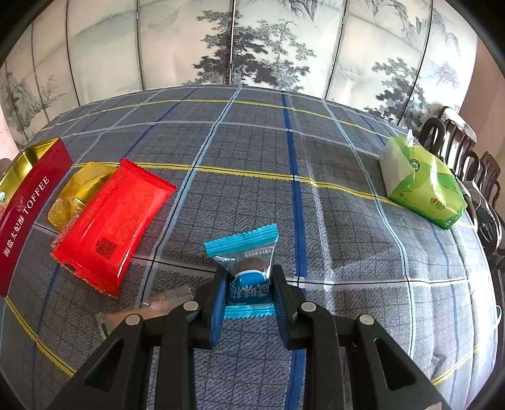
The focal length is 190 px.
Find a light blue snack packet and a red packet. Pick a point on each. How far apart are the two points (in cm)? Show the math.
Light blue snack packet: pixel (246, 254), depth ≈ 10.9 cm
Red packet: pixel (97, 248), depth ≈ 10.4 cm
Difference across the image ≈ 10.4 cm
Depth difference = 10.9 - 10.4 = 0.5 cm
Straight-line distance = √(difference across the image² + depth difference²) = √(10.4² + 0.5²) = 10.4 cm
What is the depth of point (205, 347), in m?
0.063
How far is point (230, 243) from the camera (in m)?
0.112
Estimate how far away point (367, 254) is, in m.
0.141
